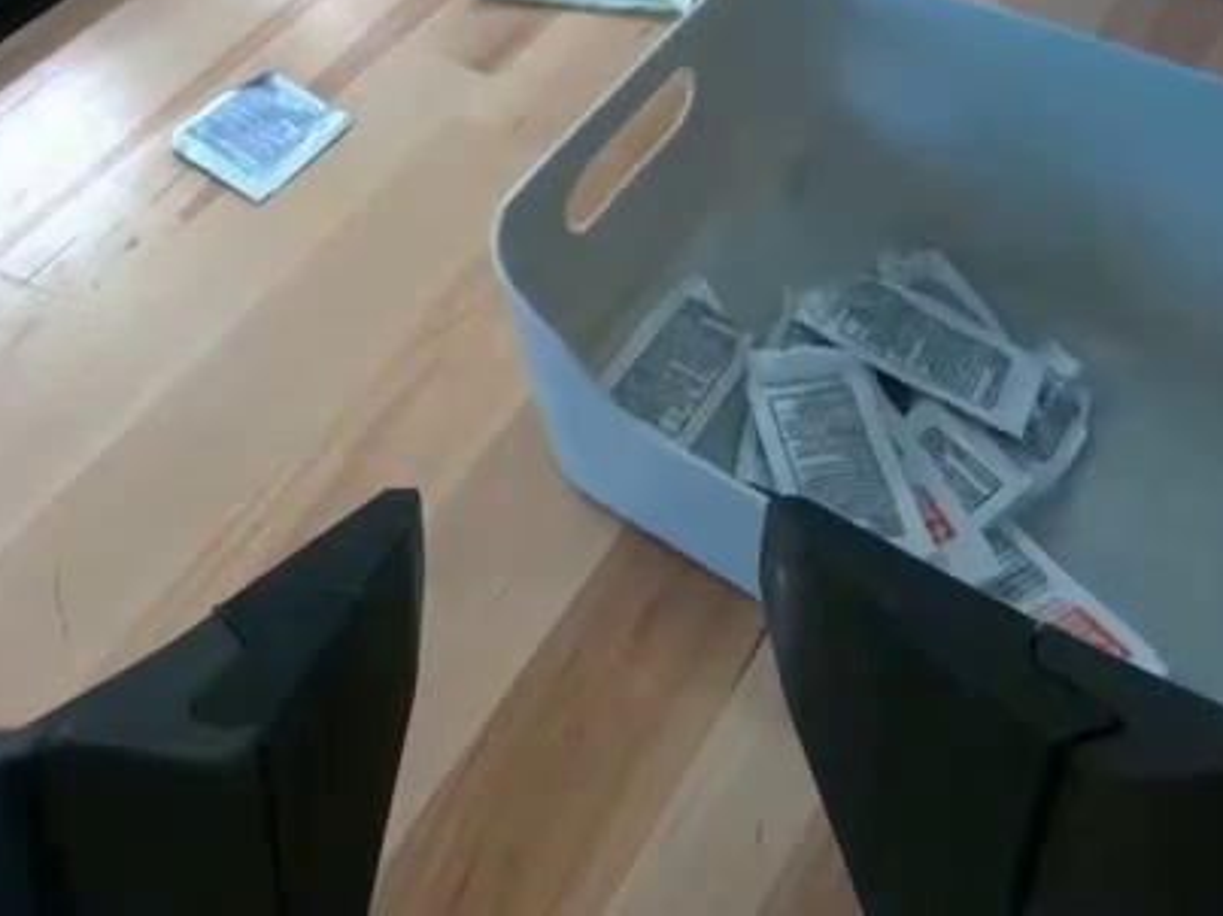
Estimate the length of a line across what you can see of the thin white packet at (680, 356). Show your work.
True size ≈ 3.3 cm
Edge pixels: (638, 325), (730, 394)
Apparent size = √((730 − 638)² + (394 − 325)²) = 115 px
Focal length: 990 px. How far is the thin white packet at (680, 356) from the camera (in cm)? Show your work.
Depth = focal length × true size / apparent size = 990 × 3.3 / 115 = 28.4 cm
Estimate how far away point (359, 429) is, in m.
0.279
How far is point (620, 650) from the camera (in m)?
0.238
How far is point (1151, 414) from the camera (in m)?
0.262
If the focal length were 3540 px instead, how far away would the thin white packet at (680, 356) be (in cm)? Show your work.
Depth = focal length × true size / apparent size = 3540 × 3.3 / 115 = 101.6 cm
